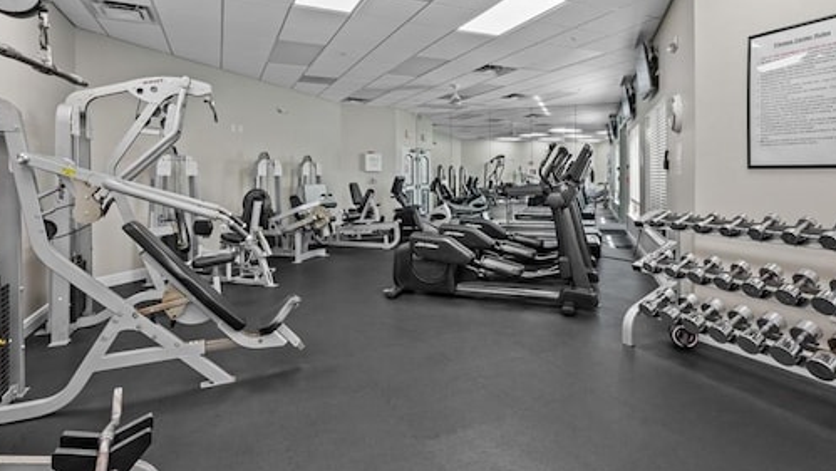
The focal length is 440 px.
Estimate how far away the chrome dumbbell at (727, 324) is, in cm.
251.8
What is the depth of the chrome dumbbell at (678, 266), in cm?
279.3
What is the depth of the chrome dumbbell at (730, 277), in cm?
252.3
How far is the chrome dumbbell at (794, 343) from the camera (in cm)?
223.0
